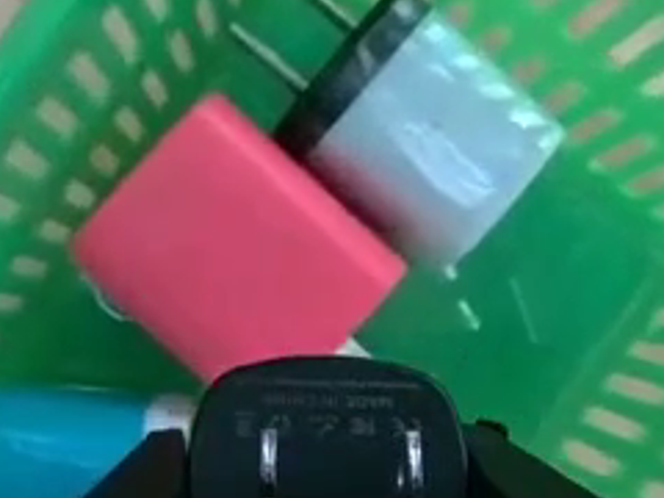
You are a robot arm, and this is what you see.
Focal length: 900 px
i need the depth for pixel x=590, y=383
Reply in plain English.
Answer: About 16.2cm from the camera.
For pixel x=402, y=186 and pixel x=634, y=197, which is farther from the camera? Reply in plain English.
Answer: That would be pixel x=634, y=197.
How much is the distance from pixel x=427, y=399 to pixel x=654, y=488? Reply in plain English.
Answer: Roughly 6.1cm in a straight line.
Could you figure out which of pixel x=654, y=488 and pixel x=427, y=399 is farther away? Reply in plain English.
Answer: Pixel x=654, y=488 is more distant.
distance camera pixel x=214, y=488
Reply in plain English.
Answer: Estimated at 8.7cm.
